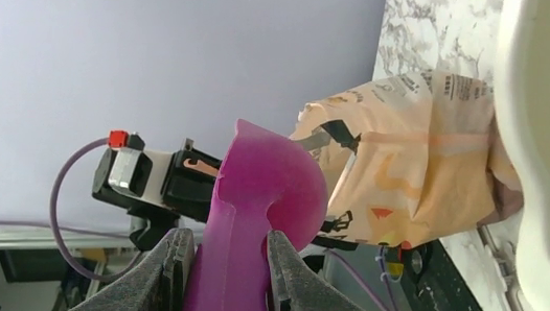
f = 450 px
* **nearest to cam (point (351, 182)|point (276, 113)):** point (351, 182)
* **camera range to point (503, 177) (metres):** 0.380
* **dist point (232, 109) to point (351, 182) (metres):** 0.531
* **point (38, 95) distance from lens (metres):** 0.817
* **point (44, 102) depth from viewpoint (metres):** 0.826
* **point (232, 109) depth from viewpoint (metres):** 0.870
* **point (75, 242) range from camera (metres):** 0.939
